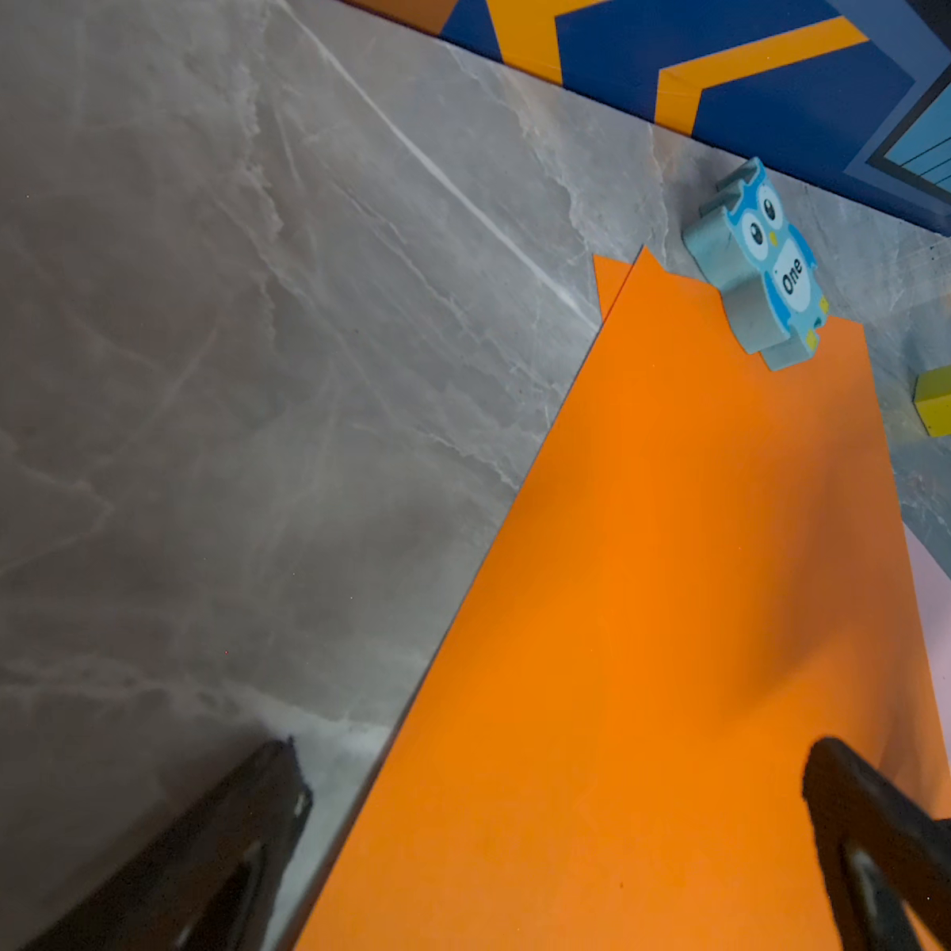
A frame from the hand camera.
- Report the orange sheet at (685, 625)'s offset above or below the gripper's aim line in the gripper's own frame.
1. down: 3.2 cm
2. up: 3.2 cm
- 1. down: 3.2 cm
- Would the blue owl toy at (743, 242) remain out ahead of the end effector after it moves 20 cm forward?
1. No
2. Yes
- 1. No
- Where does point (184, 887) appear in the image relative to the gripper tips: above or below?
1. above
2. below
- 2. below
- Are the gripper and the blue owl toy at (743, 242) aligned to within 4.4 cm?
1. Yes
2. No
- 2. No
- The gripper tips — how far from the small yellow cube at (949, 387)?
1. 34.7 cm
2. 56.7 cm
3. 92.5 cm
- 1. 34.7 cm
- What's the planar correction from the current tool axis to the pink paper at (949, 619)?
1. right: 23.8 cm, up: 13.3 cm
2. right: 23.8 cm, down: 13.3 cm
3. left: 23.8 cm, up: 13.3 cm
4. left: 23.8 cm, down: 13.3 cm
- 2. right: 23.8 cm, down: 13.3 cm
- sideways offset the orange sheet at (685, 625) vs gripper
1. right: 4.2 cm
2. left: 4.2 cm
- 1. right: 4.2 cm
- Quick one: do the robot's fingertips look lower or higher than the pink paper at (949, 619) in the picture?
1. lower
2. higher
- 1. lower
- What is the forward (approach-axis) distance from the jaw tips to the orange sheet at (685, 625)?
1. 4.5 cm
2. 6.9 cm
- 2. 6.9 cm
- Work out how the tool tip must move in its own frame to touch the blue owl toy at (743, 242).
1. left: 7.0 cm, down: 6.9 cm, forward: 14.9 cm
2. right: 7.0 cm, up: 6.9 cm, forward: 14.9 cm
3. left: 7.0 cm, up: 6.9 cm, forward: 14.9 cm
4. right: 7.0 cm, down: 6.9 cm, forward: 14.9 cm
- 2. right: 7.0 cm, up: 6.9 cm, forward: 14.9 cm
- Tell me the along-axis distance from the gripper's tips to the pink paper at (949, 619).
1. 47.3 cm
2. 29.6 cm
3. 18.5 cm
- 3. 18.5 cm
